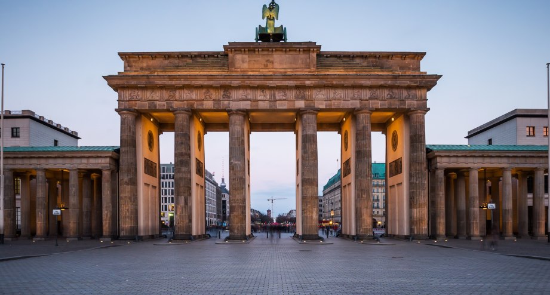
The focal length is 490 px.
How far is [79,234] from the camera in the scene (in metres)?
50.6

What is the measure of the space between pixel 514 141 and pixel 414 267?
54871 mm

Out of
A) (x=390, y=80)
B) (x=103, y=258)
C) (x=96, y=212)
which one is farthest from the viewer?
(x=96, y=212)

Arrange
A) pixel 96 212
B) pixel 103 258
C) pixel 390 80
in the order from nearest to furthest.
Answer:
pixel 103 258, pixel 390 80, pixel 96 212

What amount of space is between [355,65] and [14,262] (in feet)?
114

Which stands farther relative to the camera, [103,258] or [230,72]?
[230,72]

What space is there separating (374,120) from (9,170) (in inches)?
1519

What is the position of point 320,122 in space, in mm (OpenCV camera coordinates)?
(5280, -2846, 56719)

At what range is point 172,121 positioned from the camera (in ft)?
182

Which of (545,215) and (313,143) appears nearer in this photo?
(313,143)

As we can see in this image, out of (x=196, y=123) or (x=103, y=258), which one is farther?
(x=196, y=123)

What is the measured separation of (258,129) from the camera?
59.6m

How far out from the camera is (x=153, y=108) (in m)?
47.7

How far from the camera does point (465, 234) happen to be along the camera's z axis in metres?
52.8

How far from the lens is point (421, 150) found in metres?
47.6

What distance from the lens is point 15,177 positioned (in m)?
55.2

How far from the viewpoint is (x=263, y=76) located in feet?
153

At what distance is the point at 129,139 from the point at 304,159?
1711cm

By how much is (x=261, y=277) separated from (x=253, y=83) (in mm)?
30455

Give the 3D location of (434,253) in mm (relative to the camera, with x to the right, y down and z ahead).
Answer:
(9896, 6579, 30656)

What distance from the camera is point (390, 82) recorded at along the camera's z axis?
47031 mm

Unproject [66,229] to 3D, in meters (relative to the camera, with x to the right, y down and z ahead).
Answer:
(-25.33, 9.91, 60.03)

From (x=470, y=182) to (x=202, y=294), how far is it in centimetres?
4109
